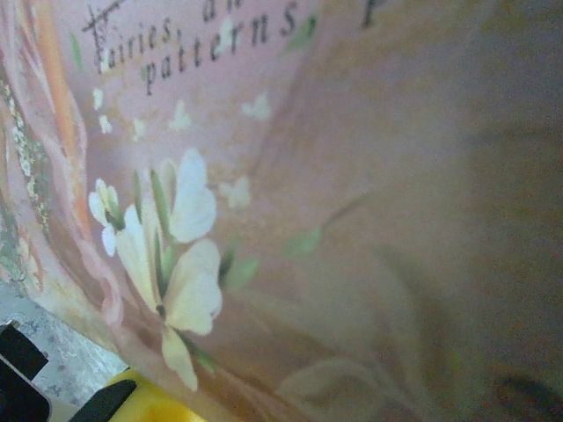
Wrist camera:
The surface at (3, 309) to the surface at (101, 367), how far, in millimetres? ~290 mm
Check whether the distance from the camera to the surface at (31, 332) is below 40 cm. no
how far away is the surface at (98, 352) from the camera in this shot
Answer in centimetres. ~40.2 cm
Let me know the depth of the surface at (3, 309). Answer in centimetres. ~56.2 cm
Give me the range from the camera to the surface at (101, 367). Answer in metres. ~0.407 m
